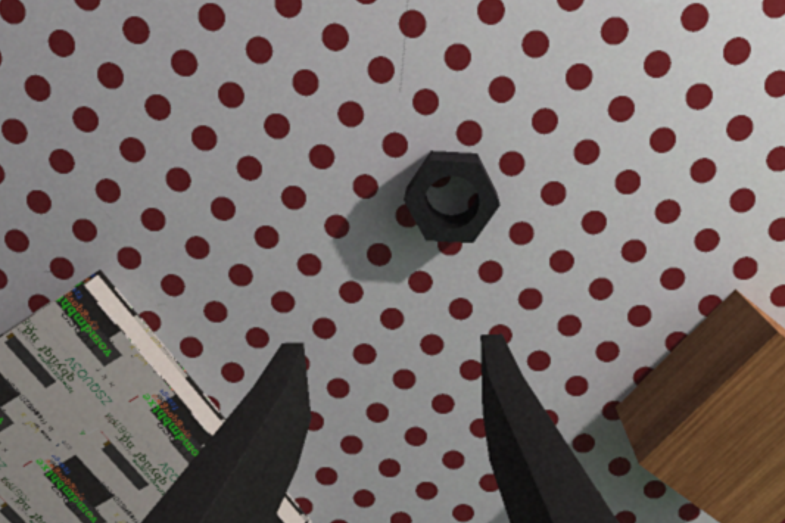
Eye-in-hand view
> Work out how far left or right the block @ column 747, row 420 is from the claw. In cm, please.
About 12.9 cm right, I think.
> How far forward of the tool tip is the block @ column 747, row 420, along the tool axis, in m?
Approximately 0.094 m.
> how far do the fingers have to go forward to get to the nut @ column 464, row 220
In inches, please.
4.8 in in the pointing direction.
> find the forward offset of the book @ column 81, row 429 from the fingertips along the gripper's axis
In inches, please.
4.9 in along the approach axis.
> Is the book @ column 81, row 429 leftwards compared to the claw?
yep
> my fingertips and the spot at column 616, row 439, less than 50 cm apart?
yep
